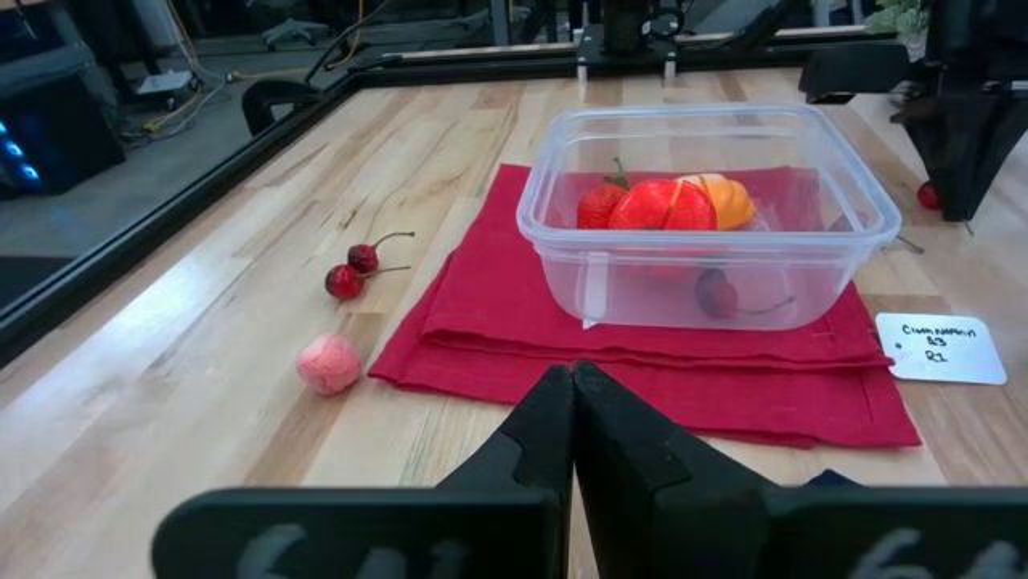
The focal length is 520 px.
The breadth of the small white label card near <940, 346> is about 55 mm.
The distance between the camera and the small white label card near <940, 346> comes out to 258 mm.
